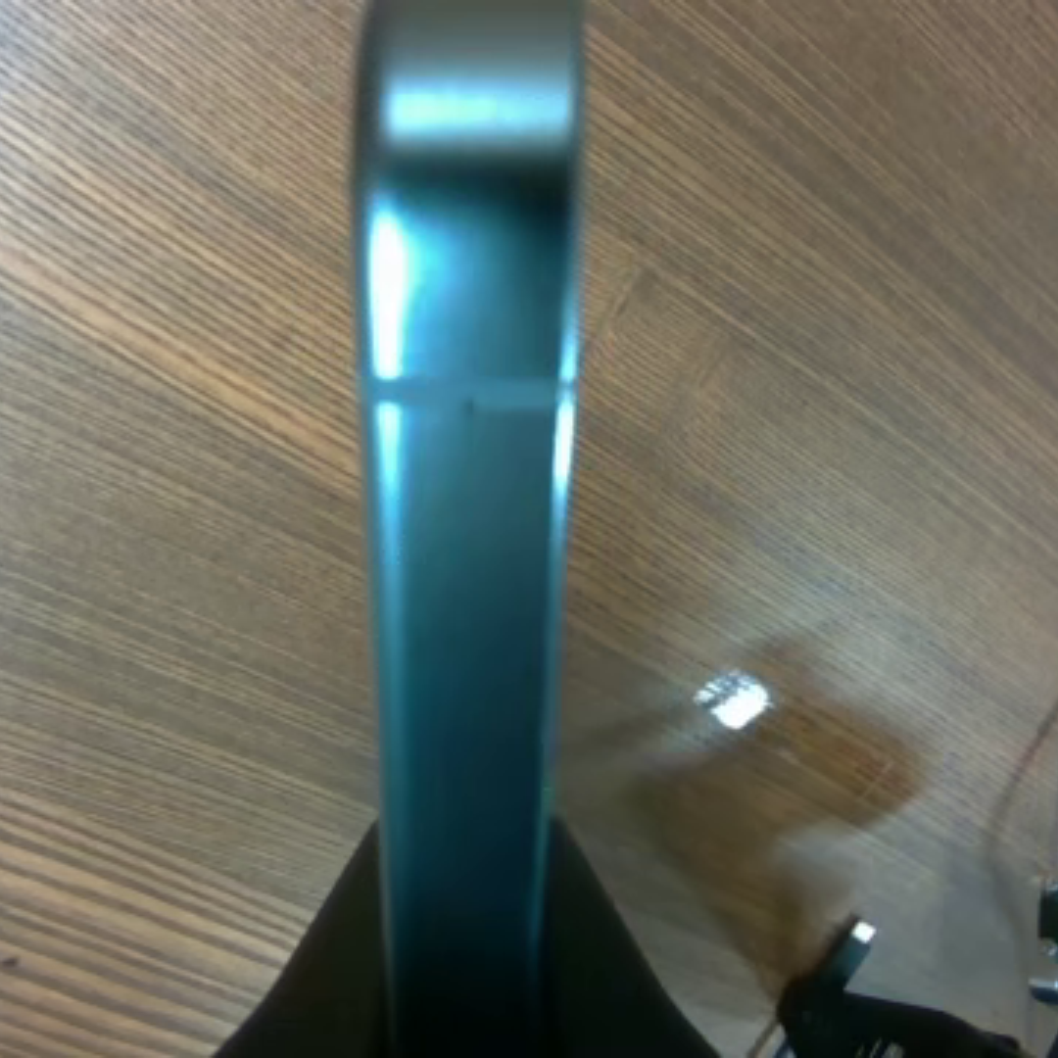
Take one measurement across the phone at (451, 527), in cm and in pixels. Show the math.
Real span ≈ 1.1 cm
Endpoints: (372, 526), (566, 530)
Span in the image = sqrt((566 - 372)^2 + (530 - 526)^2) = 194 px
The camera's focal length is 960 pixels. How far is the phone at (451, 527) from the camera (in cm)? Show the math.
Distance from the camera = focal length * real span / span in the image = 960 * 1.1 / 194 = 5.4 cm
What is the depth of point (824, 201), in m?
0.295
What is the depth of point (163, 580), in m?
0.264
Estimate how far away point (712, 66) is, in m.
0.274
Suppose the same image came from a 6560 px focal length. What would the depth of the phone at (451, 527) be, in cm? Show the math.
Distance from the camera = focal length * real span / span in the image = 6560 * 1.1 / 194 = 37.2 cm
